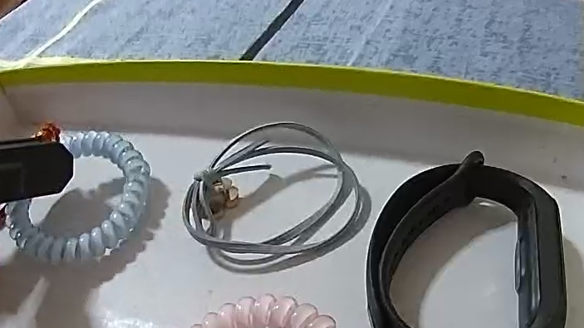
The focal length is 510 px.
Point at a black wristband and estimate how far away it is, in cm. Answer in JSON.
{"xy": [443, 189], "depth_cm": 14.6}
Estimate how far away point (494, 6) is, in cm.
23.6
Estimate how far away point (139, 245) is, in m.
0.16
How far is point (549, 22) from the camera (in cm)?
22.5
